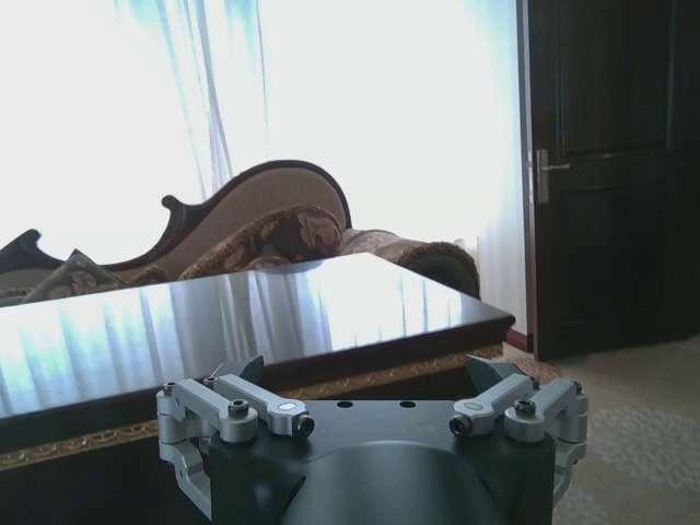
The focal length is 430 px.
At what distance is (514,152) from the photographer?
1.997m

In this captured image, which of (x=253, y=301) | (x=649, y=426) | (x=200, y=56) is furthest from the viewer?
(x=200, y=56)

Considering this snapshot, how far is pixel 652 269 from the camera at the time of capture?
199.7 cm

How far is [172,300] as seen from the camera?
0.600m

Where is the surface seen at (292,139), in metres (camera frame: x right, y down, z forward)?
(-0.317, -0.754, 2.557)

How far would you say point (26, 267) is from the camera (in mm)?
1721

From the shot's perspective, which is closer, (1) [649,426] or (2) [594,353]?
(1) [649,426]

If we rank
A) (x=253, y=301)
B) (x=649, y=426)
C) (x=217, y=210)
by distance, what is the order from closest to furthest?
(x=253, y=301)
(x=649, y=426)
(x=217, y=210)

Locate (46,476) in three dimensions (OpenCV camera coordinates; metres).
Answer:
(-0.226, 0.160, 0.320)

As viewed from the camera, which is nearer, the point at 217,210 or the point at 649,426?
the point at 649,426

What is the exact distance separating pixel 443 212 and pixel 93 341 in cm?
262.4

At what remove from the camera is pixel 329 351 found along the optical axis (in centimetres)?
37.7

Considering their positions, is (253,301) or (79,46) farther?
(79,46)

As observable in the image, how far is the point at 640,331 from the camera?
6.713ft

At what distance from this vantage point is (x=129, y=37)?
7.319ft

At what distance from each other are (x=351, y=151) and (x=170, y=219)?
1.227 m

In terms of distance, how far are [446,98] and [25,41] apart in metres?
2.345

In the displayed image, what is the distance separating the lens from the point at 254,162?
98.46 inches

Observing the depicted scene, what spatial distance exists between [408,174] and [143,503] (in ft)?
8.556

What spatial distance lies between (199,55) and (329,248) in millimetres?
1441

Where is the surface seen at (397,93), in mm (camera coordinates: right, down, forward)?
(326, -1078, 2671)

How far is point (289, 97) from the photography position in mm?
2516

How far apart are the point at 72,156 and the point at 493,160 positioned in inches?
86.63
